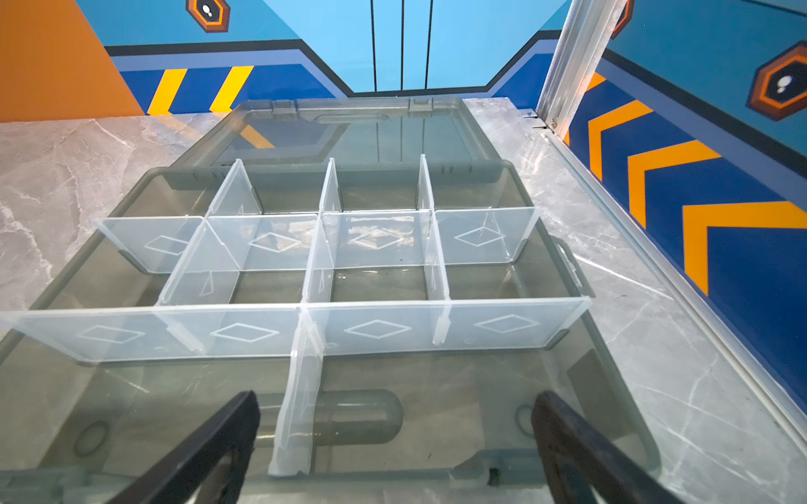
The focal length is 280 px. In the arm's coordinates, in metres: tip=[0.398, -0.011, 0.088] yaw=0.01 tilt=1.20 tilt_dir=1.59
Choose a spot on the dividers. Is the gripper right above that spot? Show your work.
Dividers: at (244, 334)
Going straight down, the gripper lands at: (392, 448)
Offset right in the image ~ -0.080 m
Offset up in the image ~ 0.043 m
Image right, in the arm's axes = (cos(yaw), sin(yaw)) = (cos(0.01), sin(0.01)) = (1.000, 0.010)
Image up, in the arm's axes = (-sin(yaw), cos(yaw)) = (-0.010, 1.000)
Move = offset right * image right + offset up * image up = -0.080 * (1.000, 0.010) + 0.043 * (-0.010, 1.000) = (-0.080, 0.042) m
New position = tip + move = (0.398, -0.011) + (-0.080, 0.042) = (0.318, 0.031) m
Distance to move = sqrt((-0.080)**2 + 0.042**2) = 0.090 m
Lined up (within 0.02 m)? 0.090 >= 0.02, so no
